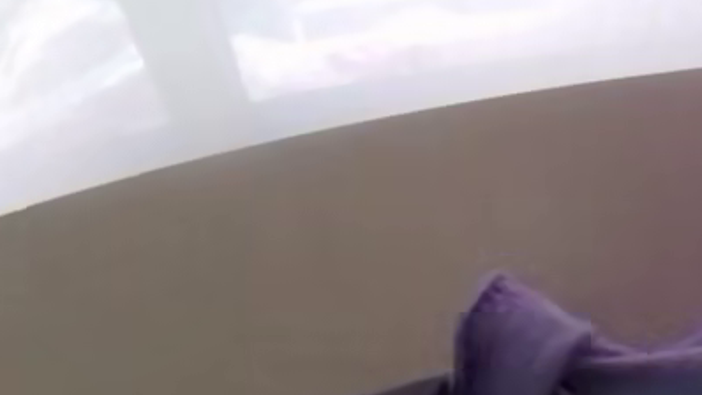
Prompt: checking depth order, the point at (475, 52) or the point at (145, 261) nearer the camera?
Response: the point at (145, 261)

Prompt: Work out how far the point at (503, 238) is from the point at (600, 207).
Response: 5.6 cm

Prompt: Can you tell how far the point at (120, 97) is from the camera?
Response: 59.7 cm

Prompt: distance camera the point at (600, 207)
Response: 29.6 cm

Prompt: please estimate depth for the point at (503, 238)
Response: 29.3 cm

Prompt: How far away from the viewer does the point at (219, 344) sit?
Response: 28.2 cm

